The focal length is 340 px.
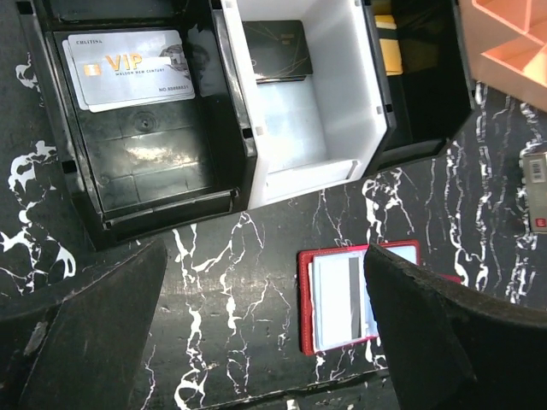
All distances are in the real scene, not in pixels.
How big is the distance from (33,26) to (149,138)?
109 millimetres

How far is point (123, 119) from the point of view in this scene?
0.269 meters

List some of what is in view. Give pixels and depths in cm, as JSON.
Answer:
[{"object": "black tray", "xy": [236, 128], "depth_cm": 23.4}]

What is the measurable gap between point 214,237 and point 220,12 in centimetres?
17.8

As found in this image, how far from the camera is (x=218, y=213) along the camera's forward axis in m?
0.272

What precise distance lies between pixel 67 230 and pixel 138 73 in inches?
5.37

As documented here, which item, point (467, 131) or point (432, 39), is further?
point (467, 131)

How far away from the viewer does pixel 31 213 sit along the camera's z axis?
0.248 metres

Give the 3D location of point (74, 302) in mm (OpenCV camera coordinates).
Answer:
(-47, 23, 81)

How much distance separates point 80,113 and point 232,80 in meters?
0.124

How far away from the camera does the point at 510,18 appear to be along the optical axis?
36.8 cm

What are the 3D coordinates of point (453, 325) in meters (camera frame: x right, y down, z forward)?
(0.043, 0.027, 0.077)

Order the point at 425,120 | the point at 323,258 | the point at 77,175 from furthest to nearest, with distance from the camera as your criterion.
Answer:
the point at 425,120, the point at 323,258, the point at 77,175

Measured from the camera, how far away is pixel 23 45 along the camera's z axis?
0.246m

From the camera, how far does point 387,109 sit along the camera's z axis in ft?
0.921

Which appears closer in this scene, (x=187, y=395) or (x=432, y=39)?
(x=187, y=395)

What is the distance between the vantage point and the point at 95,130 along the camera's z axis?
0.858 ft

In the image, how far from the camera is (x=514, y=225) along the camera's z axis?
1.553 ft
